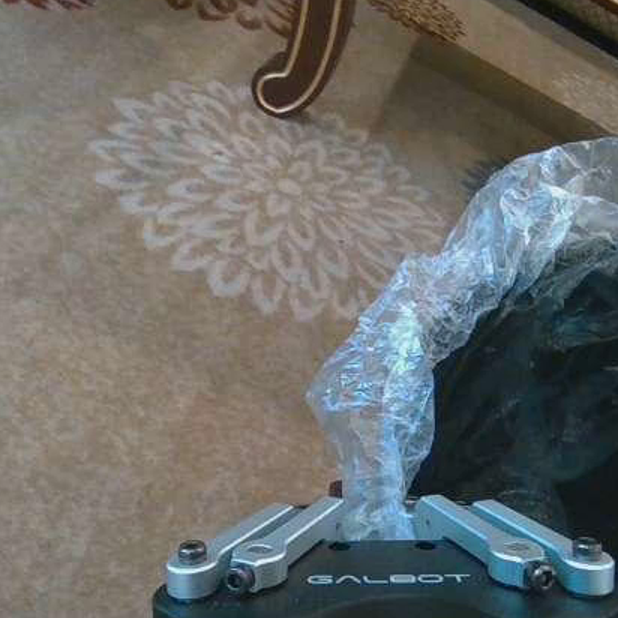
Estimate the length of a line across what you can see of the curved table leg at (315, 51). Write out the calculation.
True size: about 6.8 cm
Edges: (289, 38), (335, 62)
Apparent size = sqrt((335 - 289)^2 + (62 - 38)^2) = 52 px
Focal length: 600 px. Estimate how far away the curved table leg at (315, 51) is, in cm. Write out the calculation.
Distance from the camera = focal length * true size / apparent size = 600 * 6.8 / 52 = 78.5 cm
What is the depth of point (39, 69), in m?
0.70
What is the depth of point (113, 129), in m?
0.69
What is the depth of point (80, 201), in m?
0.60
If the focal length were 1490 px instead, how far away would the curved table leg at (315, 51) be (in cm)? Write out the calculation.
Distance from the camera = focal length * true size / apparent size = 1490 * 6.8 / 52 = 194.8 cm
